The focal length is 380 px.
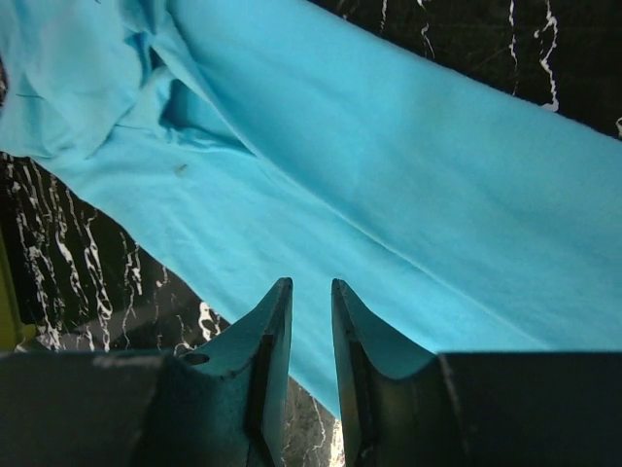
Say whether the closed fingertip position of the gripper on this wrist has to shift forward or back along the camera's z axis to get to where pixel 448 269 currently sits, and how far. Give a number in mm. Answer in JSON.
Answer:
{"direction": "forward", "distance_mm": 33}

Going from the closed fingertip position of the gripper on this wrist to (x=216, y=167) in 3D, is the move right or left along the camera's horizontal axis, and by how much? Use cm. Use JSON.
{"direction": "left", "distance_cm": 6.2}

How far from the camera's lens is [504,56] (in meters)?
0.150

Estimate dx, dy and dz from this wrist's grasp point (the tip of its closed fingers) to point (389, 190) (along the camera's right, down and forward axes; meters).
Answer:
(0.038, -0.043, 0.039)

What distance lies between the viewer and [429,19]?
161 millimetres

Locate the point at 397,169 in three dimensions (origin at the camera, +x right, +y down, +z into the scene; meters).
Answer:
(0.039, -0.033, 0.183)

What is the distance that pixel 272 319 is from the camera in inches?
4.12

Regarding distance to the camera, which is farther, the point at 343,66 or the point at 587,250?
the point at 343,66

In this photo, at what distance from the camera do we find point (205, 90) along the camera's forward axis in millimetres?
203

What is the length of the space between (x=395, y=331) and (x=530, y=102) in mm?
114

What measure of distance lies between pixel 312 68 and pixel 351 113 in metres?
0.031

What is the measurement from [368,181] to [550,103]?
8.3 centimetres

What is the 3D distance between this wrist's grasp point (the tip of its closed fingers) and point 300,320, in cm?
9.8

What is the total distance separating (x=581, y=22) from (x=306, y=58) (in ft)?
0.381

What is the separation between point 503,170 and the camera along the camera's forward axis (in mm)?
159

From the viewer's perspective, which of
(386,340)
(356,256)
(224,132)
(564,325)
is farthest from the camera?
(224,132)

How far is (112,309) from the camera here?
0.382 m

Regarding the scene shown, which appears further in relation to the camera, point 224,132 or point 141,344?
point 141,344

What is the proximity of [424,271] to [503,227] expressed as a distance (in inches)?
1.69

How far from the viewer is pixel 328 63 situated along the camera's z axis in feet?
0.614

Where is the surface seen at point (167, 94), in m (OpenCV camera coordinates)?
(-0.087, -0.085, 0.224)

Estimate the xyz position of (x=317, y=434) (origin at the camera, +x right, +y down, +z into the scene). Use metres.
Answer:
(0.002, 0.140, 0.269)

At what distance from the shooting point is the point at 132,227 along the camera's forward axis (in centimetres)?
30.9

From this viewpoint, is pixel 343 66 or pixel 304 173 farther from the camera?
pixel 304 173

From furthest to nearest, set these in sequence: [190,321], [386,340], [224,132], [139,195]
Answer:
[190,321] > [139,195] > [224,132] > [386,340]

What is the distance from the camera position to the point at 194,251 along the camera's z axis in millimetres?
277
